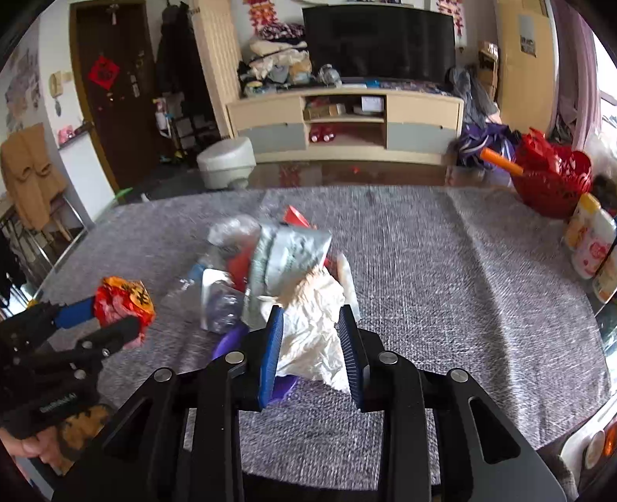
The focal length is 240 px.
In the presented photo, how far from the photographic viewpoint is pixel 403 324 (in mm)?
199

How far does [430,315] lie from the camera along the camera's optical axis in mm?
201

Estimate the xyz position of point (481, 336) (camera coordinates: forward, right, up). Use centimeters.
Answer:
(17.1, 16.2, -7.9)

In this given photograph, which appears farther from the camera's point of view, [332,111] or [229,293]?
[332,111]

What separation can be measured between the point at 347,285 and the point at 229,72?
5.588 ft

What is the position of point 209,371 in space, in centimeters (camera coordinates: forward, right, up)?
(6.5, -3.1, -3.8)

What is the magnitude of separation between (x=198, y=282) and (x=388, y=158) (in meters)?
1.417

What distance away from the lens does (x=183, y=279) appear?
27.2cm

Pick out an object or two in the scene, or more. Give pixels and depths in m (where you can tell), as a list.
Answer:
- red basket [551,181]
- TV cabinet [344,123]
- white stool [227,162]: 1.139 m

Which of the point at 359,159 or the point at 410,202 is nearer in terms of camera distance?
the point at 410,202

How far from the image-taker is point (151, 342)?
20.7 cm

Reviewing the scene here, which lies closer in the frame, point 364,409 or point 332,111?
point 364,409

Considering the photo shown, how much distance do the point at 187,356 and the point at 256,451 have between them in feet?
0.368

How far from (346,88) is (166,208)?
1.251 metres

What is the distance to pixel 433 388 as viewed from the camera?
6.0 centimetres

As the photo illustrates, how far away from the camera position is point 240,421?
14.9 centimetres

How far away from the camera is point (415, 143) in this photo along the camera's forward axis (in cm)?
125.5

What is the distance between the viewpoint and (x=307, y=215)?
33.9 cm
